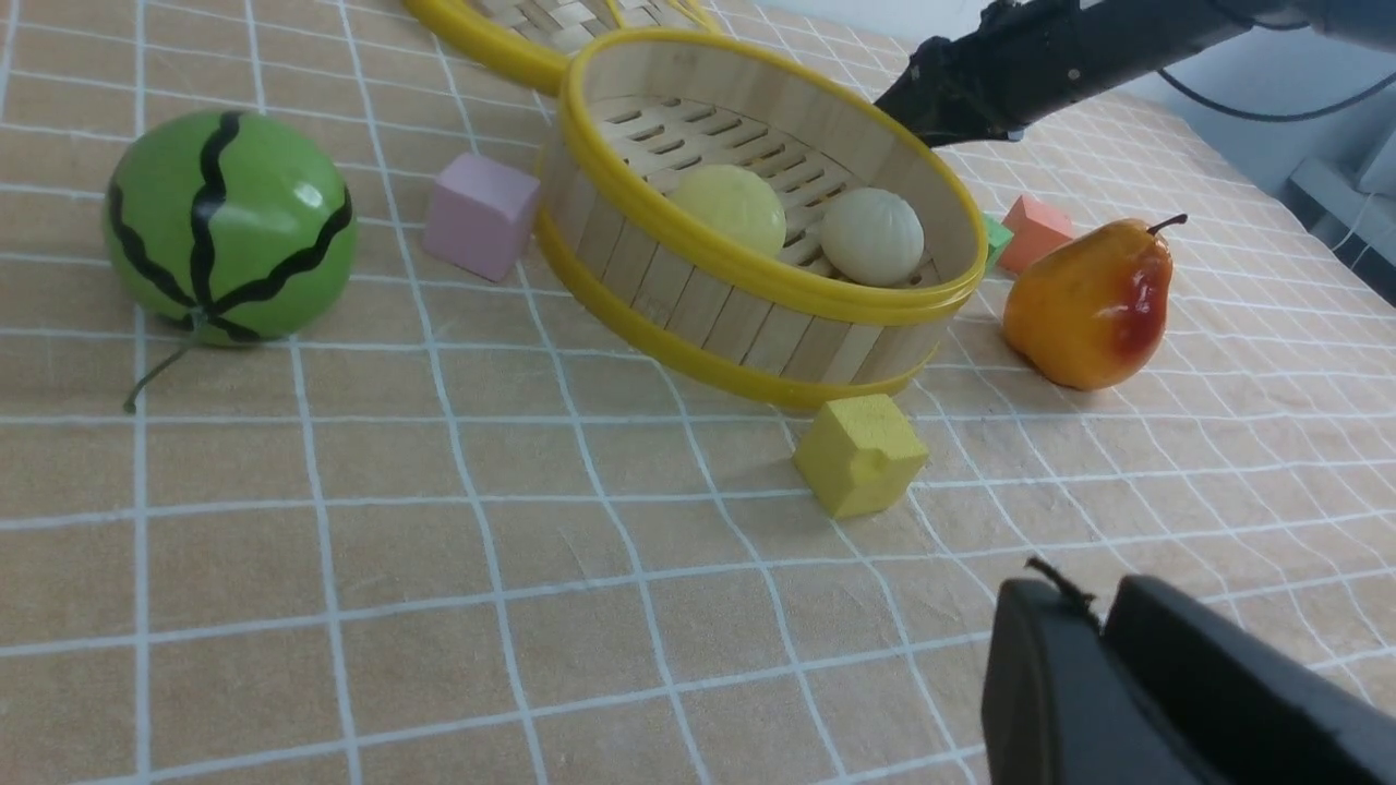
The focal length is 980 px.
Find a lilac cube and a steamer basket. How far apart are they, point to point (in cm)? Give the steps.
Lilac cube: at (482, 205), depth ≈ 40.2 cm
Steamer basket: at (681, 99), depth ≈ 55.3 cm
Gap in the image plane ≈ 11.9 cm
Depth gap = 55.3 - 40.2 = 15.1 cm
Distance = sqrt(gap in the image plane^2 + depth gap^2) = sqrt(11.9^2 + 15.1^2) = 19.2 cm
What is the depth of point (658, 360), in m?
0.43
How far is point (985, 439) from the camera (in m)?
0.48
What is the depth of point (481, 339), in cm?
39.7
